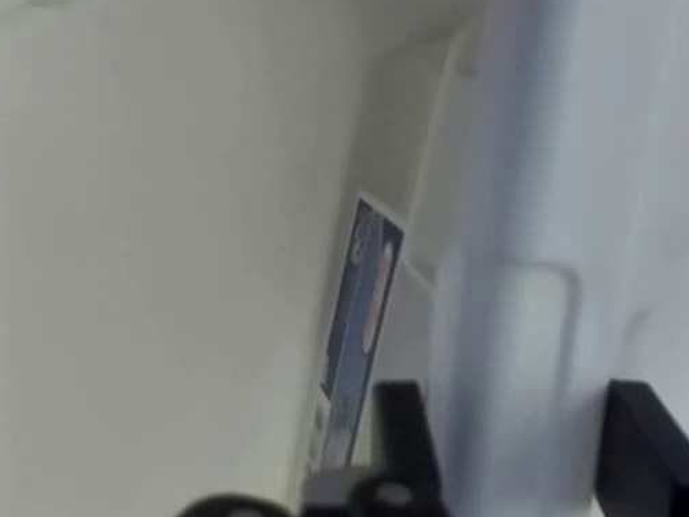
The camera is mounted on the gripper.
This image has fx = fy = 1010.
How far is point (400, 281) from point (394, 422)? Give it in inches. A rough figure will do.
5 inches
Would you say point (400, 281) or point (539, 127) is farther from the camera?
point (400, 281)
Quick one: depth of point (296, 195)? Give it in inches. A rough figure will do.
10 inches
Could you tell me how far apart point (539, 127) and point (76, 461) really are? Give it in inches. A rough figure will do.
6 inches
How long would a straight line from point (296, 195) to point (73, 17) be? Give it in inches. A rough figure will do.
3 inches
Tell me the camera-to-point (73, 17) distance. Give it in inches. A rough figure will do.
9 inches
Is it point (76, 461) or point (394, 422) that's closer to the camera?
point (394, 422)
